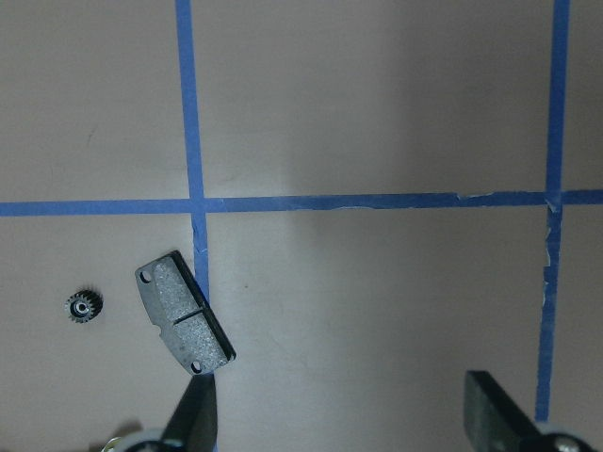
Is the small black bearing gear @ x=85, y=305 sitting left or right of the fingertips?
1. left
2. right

1

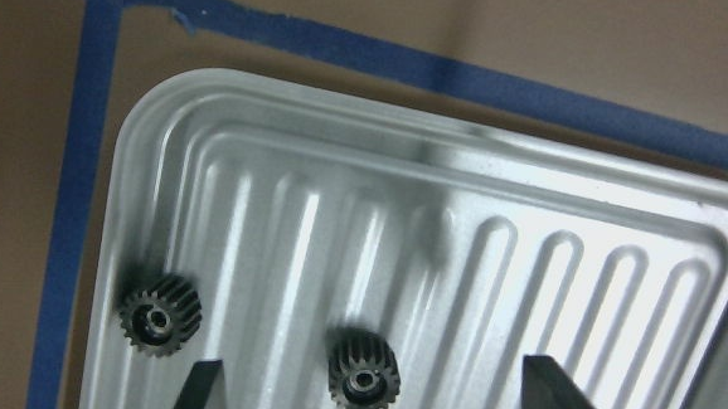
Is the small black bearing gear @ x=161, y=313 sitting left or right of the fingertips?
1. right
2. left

2

